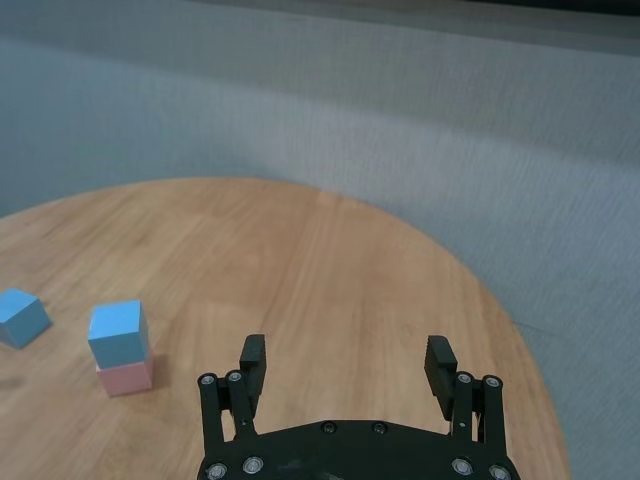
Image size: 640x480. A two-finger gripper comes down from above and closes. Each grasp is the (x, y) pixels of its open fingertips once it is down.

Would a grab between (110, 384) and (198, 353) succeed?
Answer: No

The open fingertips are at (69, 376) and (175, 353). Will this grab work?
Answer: Yes

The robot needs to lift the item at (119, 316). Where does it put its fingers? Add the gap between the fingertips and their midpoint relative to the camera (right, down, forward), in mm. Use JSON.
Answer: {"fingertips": [[85, 355], [166, 343]], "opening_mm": 53, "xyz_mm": [-137, 75, 277]}

